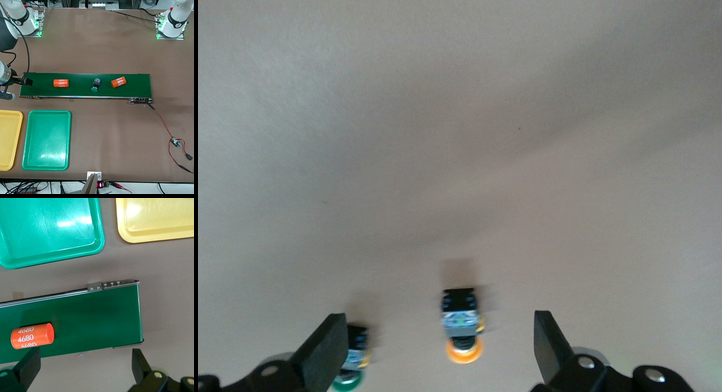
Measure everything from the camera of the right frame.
Operator: To aim straight at the green button @ (353, 368), how far up or down in the gripper's own frame should the gripper travel in inches?
Robot: Down by 5.6 inches
Operator: Align with the green button @ (353, 368): left or right?
Robot: Left
Operator: if the hand moves 10 inches straight ahead, does it still fall short of the green button @ (353, 368)
Robot: Nope
